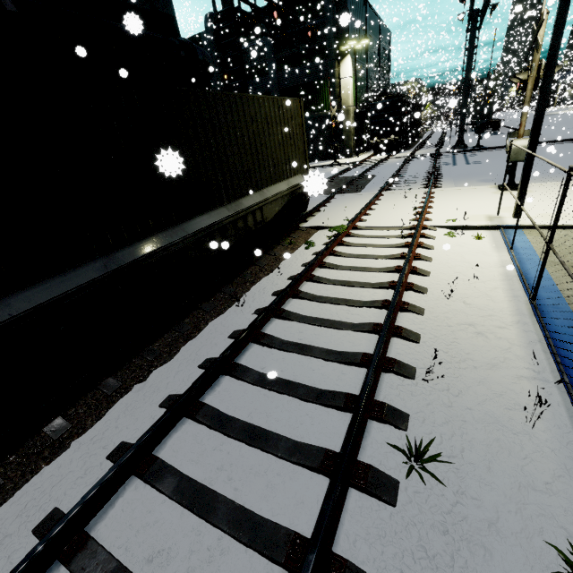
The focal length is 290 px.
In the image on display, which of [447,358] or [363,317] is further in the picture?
[363,317]

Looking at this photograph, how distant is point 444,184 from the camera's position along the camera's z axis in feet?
45.4

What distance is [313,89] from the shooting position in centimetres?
3052

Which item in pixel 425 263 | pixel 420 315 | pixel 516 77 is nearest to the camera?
pixel 420 315

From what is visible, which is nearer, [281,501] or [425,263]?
[281,501]

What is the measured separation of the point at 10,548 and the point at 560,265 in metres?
9.11

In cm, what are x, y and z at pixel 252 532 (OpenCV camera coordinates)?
(-29, 210, 245)

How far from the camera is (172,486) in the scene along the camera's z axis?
288 centimetres

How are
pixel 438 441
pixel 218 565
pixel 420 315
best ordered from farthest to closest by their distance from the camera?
pixel 420 315 > pixel 438 441 > pixel 218 565

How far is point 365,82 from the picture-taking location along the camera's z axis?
113 feet

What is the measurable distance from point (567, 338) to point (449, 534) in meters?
3.38

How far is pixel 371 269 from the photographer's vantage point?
21.8 feet

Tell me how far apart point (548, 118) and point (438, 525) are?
66730 mm

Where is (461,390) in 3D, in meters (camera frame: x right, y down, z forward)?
(2.17, 1.29, 3.55)

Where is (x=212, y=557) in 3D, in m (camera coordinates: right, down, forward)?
(-0.61, 2.25, 2.38)

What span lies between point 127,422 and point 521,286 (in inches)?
274

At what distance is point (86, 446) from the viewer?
360 cm

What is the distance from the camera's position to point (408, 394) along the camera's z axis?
3510 mm

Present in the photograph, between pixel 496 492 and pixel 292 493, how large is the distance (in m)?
1.84

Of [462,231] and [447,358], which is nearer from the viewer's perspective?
[447,358]

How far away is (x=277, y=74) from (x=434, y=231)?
31899 mm

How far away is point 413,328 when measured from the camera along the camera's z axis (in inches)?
180

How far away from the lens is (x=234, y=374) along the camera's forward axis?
161 inches
